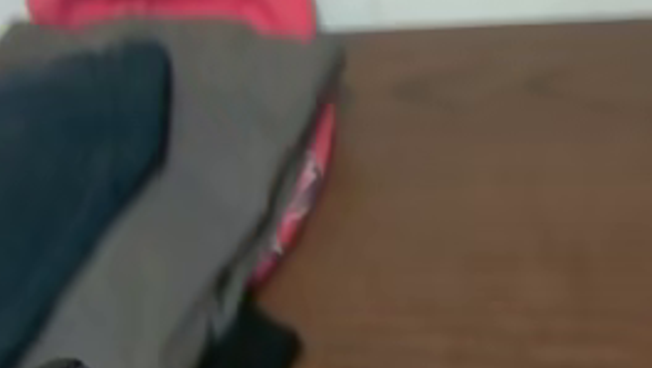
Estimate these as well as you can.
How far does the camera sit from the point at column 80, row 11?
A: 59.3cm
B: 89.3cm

A

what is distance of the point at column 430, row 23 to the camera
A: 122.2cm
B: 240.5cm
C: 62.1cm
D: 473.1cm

C

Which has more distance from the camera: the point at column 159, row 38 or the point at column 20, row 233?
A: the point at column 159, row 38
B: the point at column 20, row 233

A

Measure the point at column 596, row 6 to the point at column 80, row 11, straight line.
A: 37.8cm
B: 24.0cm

A

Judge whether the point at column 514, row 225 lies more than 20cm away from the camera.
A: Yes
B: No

A

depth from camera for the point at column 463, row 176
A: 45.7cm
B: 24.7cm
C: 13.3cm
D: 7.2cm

A

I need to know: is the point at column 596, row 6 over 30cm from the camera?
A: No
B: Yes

B

